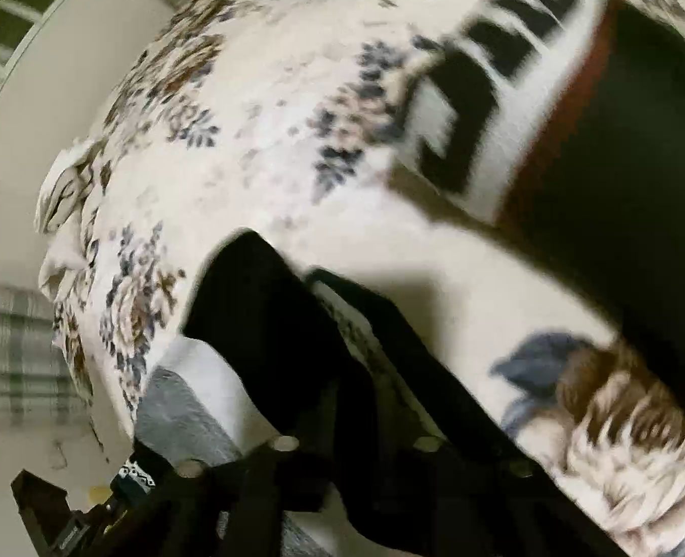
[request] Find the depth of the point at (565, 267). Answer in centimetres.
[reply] 14.5 cm
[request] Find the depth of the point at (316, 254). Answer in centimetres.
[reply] 21.7 cm
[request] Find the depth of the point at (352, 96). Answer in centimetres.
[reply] 23.9 cm
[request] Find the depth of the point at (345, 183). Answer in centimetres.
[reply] 21.9 cm
